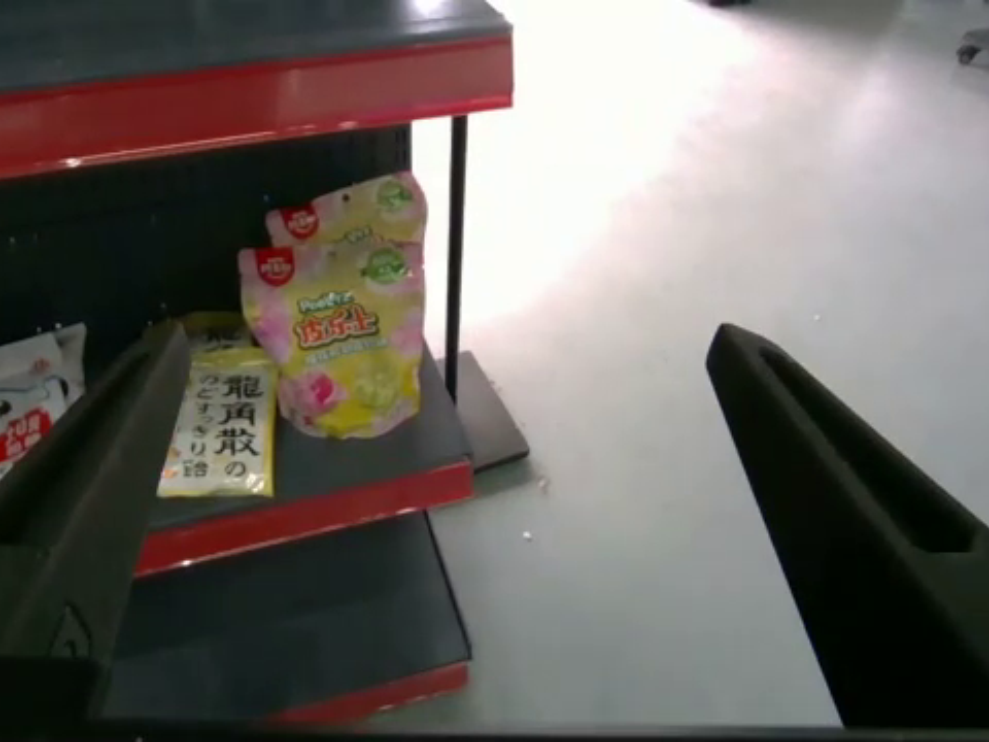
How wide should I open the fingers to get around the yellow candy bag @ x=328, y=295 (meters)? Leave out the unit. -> 0.157
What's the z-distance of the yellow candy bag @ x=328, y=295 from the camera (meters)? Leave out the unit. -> 0.640
